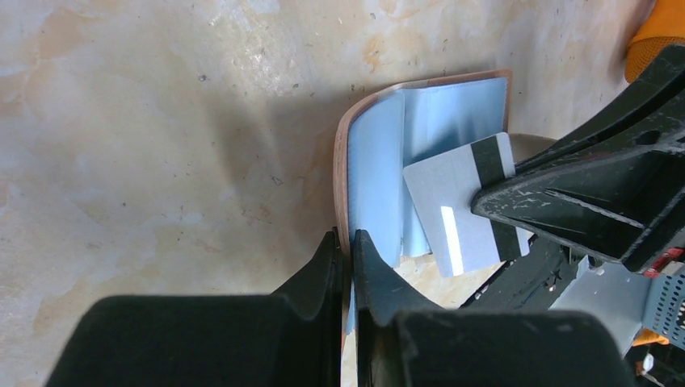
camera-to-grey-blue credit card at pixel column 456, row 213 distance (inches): 7.4
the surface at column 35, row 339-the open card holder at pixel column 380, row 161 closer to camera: surface at column 35, row 339
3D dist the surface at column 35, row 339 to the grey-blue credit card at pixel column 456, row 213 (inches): 7.2
